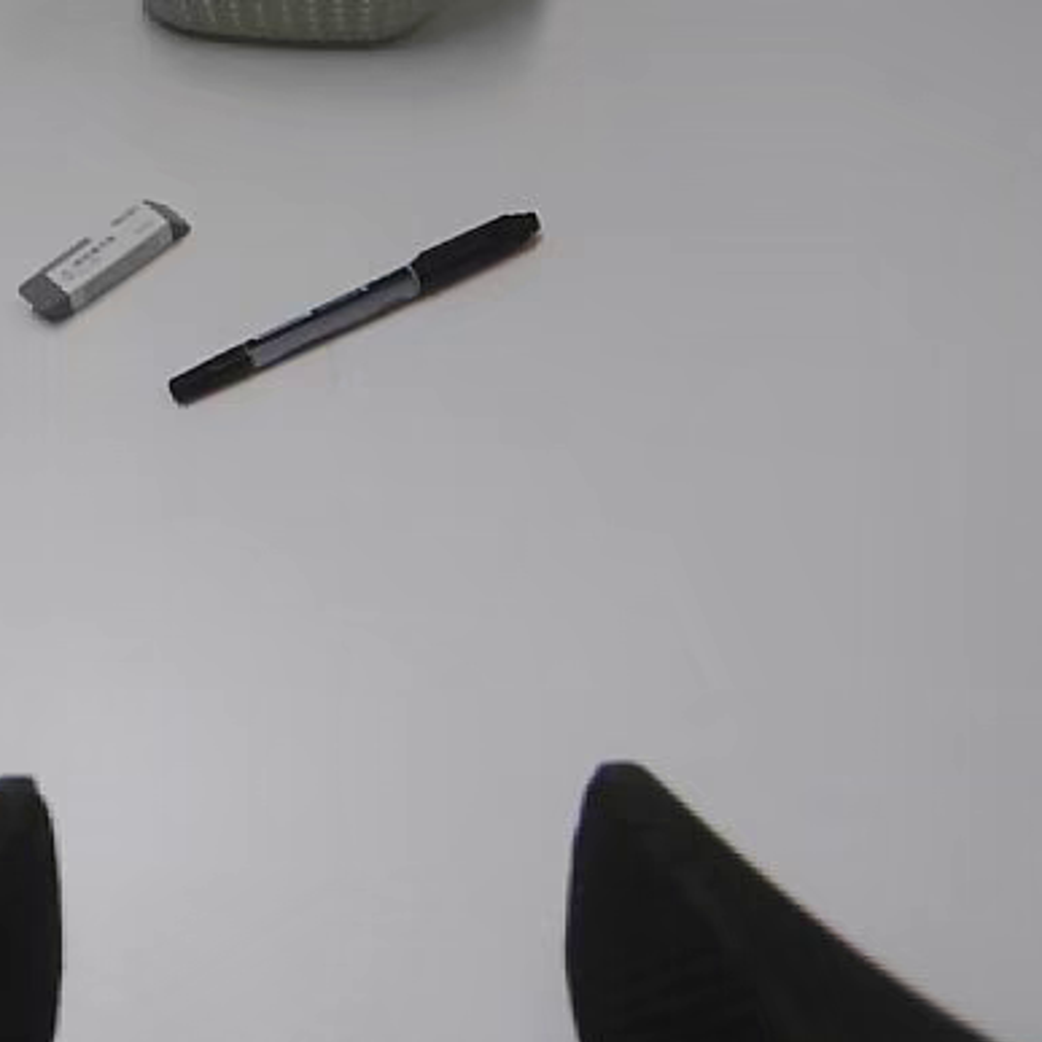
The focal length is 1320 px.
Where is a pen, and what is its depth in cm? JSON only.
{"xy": [354, 302], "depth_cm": 43.3}
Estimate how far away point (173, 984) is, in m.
0.331
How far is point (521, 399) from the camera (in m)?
0.417
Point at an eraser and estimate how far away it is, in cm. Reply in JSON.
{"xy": [106, 257], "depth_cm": 44.4}
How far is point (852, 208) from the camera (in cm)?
45.0
